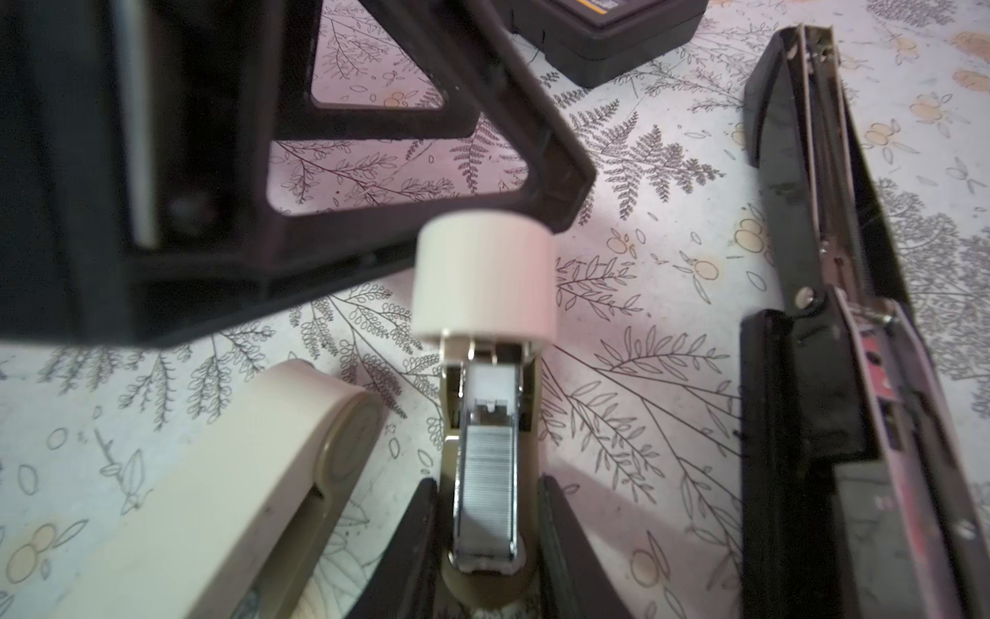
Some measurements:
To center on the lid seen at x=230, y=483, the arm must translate left.
